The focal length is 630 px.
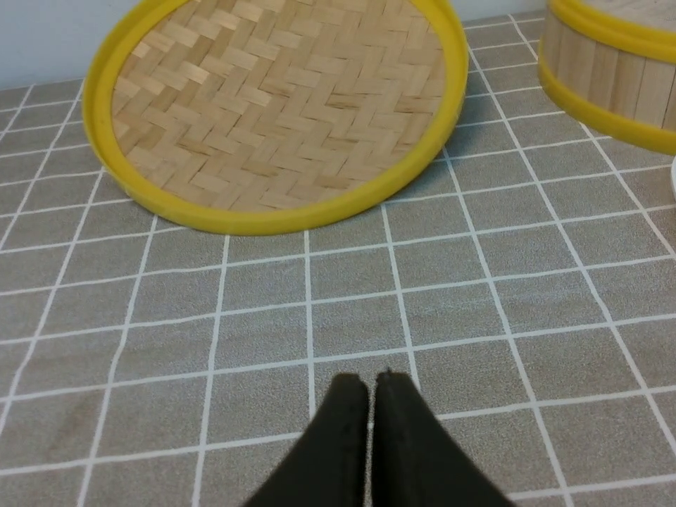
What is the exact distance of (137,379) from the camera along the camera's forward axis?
0.307m

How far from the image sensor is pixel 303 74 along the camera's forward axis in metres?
0.470

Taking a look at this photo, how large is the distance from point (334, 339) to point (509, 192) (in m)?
0.150

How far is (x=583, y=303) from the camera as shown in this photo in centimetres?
30.9

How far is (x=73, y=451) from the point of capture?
0.281 m

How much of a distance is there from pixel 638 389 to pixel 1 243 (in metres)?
0.372

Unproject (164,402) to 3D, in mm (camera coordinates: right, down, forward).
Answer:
(-80, 69, 295)

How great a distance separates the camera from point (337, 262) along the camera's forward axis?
0.354 m

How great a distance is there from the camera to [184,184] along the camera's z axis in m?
0.410

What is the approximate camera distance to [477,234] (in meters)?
0.358

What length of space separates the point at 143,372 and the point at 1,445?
2.62 inches

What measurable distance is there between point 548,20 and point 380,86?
0.415 feet

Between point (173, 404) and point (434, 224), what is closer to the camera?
point (173, 404)

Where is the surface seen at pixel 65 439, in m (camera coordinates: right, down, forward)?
(-0.121, 0.083, 0.286)

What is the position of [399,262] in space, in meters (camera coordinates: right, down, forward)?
(0.034, 0.005, 0.348)

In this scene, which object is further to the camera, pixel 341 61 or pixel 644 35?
pixel 341 61

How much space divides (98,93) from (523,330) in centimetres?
33.2

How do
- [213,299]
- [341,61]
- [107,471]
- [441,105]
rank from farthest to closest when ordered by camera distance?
[341,61], [441,105], [213,299], [107,471]

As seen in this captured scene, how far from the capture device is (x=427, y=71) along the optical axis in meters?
0.435

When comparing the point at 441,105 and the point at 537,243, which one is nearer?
the point at 537,243

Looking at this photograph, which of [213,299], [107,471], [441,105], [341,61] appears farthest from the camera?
[341,61]

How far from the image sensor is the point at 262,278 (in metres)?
0.352

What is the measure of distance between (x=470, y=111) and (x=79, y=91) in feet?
1.106
